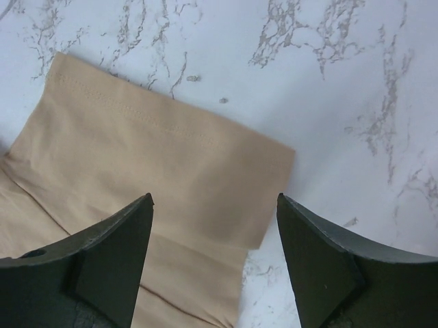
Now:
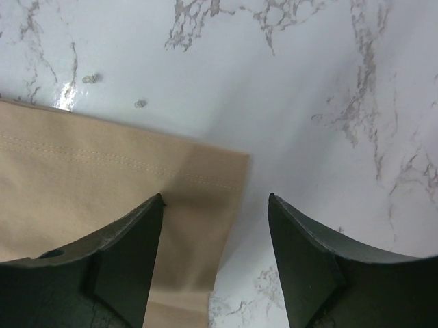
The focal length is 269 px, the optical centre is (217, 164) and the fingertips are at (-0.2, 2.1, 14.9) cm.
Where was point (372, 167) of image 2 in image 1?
[386, 173]
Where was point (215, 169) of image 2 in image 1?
[269, 156]
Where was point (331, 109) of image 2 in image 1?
[360, 125]
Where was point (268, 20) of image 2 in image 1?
[323, 54]
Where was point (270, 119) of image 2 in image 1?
[314, 126]
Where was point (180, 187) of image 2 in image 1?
[241, 165]
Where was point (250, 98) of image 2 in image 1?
[301, 107]
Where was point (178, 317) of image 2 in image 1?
[219, 270]
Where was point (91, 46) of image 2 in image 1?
[197, 56]
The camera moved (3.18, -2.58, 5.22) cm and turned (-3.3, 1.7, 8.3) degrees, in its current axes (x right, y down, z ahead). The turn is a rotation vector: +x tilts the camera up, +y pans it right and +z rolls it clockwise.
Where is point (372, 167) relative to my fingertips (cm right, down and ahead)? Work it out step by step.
Match in image 1: (386, 173)
Lens distortion: small
Without the rotation = (386, 173) rotated by (3.3, -1.7, -8.3) degrees = (374, 134)
Disparity in y = 134 − 167 = -33 px
Pixels from centre = 134 − 164 = -30 px
Depth = (focal length × move down − pixels from centre × move ahead) / disparity = (269 × (-2.58) − (-30) × 5.22) / (-33) = (-694.02 − (-156.6)) / (-33) = -537.42 / (-33) = 16.3 cm
Right of the camera = (x − centre x) × depth / focal length = (372 − 217) × 16.3 / 269 = 9.4 cm
Down from the camera = (y − centre y) × depth / focal length = (167 − 164) × 16.3 / 269 = 0.2 cm
Offset = (right, down, depth) − fingertips = (9.4, 0.2, 16.3) − (-0.2, 2.1, 14.9) = (9.6, -1.9, 1.4) cm
Would closing now pinch that exact spot? no
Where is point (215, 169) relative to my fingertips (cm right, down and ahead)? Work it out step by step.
Match in image 1: (269, 156)
Lens distortion: small
Without the rotation = (269, 156) rotated by (3.3, -1.7, -8.3) degrees = (258, 134)
Disparity in x = 258 − 215 = 43 px
Pixels from centre = 258 − 217 = 41 px
Depth = (focal length × move right − pixels from centre × move ahead) / disparity = (269 × 3.18 − 41 × 5.22) / 43 = (855.42 − 214.02) / 43 = 641.4 / 43 = 14.9 cm
Right of the camera = (x − centre x) × depth / focal length = (215 − 217) × 14.9 / 269 = -0.1 cm
Down from the camera = (y − centre y) × depth / focal length = (169 − 164) × 14.9 / 269 = 0.3 cm
Offset = (right, down, depth) − fingertips = (-0.1, 0.3, 14.9) − (-0.2, 2.1, 14.9) = (0.1, -1.8, 0.0) cm
Would closing now pinch that exact spot? maybe
